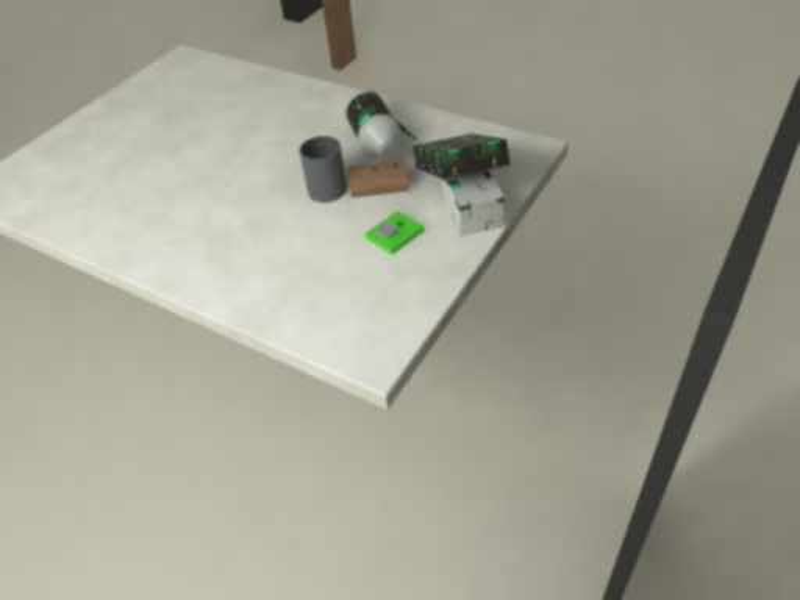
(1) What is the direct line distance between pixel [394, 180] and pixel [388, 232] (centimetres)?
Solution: 11.4 centimeters
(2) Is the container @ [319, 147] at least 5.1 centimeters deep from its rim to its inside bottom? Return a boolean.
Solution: True
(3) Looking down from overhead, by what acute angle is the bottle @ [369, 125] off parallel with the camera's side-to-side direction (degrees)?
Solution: 72°
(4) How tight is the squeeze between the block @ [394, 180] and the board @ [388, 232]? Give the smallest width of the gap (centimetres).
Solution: 5.5 centimeters
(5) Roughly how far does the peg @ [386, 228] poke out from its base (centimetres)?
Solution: 0.9 centimeters
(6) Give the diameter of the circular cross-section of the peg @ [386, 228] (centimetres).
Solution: 2.7 centimeters
